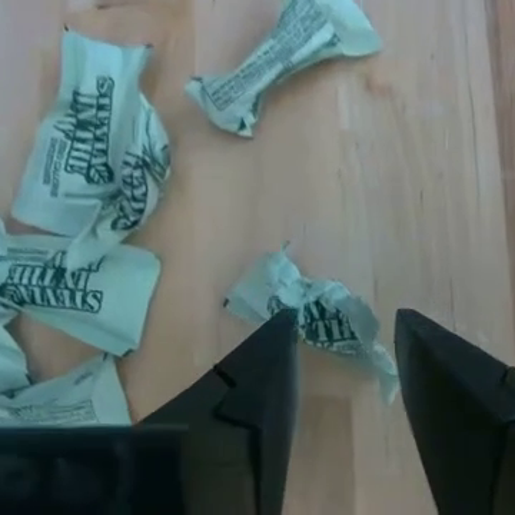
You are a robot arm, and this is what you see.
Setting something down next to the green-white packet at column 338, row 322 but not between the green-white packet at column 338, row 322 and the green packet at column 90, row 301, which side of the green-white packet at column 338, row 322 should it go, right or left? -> Right
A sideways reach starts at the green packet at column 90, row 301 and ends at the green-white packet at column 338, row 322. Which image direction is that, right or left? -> Right
